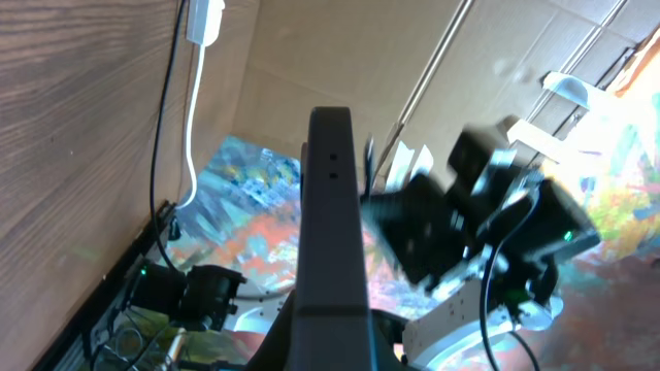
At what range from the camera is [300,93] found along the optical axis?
881 mm

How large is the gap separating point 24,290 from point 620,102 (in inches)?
46.85

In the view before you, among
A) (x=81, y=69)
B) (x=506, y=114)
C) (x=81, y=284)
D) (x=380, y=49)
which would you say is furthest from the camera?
(x=506, y=114)

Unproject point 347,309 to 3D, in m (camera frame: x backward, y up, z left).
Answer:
(-0.070, -0.026, -0.003)

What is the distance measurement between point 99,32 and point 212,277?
12.91 inches

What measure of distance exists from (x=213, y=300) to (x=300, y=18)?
0.646 metres

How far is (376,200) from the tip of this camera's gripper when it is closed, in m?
0.175

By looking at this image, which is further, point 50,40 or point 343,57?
point 343,57

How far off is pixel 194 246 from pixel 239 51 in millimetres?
759

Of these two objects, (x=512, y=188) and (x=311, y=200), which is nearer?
(x=311, y=200)

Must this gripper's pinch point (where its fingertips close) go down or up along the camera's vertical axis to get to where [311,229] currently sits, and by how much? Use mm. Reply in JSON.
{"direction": "up", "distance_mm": 23}

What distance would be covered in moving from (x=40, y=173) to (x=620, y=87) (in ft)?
3.693

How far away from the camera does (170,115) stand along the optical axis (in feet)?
1.554

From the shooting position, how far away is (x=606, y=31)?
76.0cm

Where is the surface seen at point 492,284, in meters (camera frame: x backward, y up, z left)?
(-0.355, -0.105, -0.172)

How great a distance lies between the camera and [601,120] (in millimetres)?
877

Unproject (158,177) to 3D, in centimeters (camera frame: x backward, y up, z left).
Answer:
(-50.6, 1.2, 26.2)

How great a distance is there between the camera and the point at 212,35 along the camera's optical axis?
451 mm

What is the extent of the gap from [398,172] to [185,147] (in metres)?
0.618

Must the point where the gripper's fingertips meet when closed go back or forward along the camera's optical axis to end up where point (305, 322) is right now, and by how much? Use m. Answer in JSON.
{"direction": "back", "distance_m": 0.028}

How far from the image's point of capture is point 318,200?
0.302 feet

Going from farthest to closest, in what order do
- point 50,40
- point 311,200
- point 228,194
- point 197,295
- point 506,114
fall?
point 228,194 > point 506,114 > point 197,295 > point 50,40 > point 311,200

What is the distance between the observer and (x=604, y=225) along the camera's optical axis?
106.8cm

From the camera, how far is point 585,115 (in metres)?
0.872

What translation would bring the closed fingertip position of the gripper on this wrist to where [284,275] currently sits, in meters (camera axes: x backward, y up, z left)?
(-1.170, -0.305, 0.176)

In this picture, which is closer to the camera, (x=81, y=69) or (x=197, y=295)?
(x=81, y=69)

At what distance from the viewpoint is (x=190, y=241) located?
1188 millimetres
